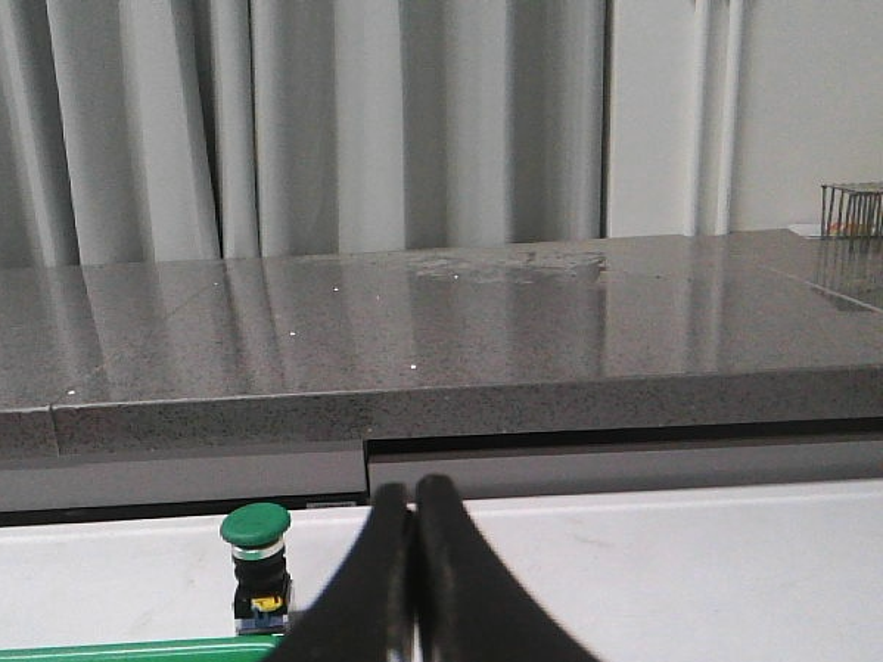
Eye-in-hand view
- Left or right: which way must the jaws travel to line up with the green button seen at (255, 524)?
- left
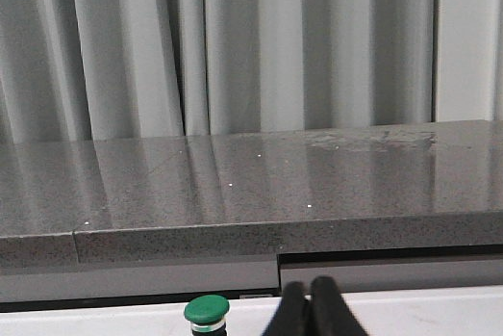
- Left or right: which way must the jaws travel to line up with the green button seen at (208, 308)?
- left
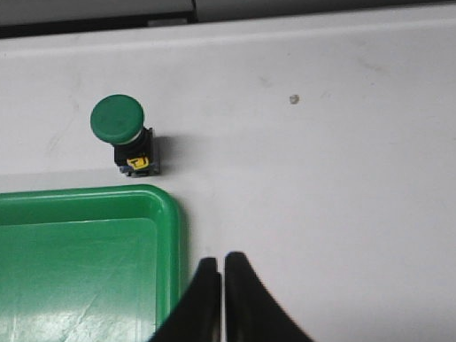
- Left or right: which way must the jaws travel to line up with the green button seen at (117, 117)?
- left
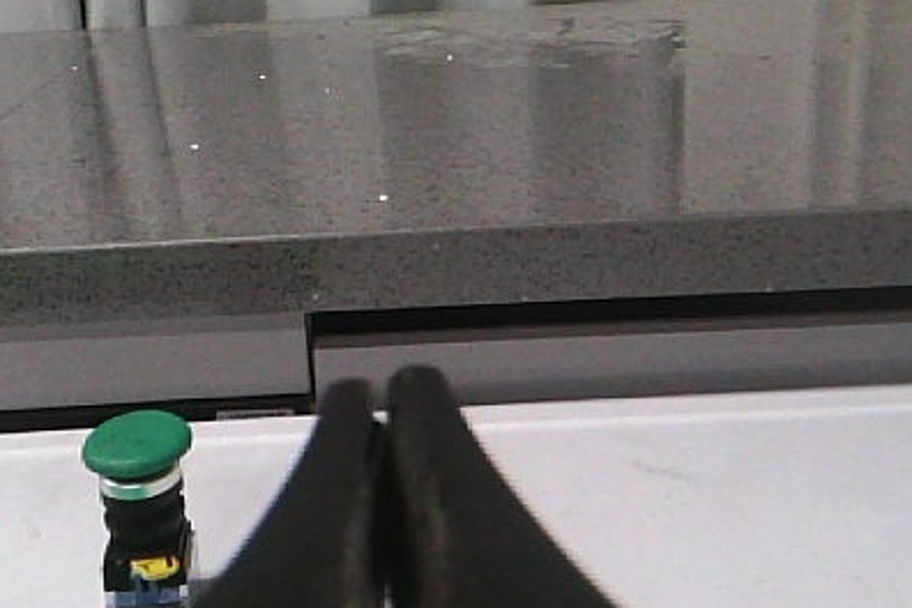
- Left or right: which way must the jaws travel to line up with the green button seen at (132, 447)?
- left
